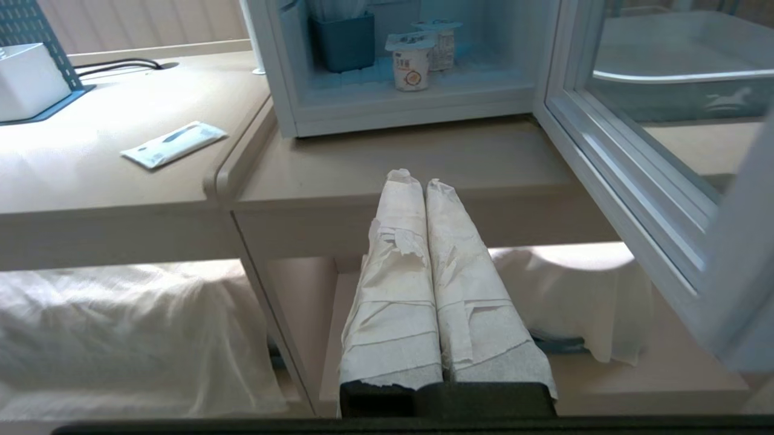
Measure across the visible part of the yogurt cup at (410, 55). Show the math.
Real size ≈ 7.3 cm
Endpoints: (410, 33), (410, 90)
Size in pixels = 90 − 33 = 57 px
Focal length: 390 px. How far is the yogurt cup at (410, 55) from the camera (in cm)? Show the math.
Distance = focal length × real size / size in pixels = 390 × 7.3 / 57 = 49.9 cm
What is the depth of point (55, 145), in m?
0.626
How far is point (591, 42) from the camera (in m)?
0.416
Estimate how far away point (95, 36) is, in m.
1.009
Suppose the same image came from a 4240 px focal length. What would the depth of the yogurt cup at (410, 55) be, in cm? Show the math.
Distance = focal length × real size / size in pixels = 4240 × 7.3 / 57 = 543.0 cm
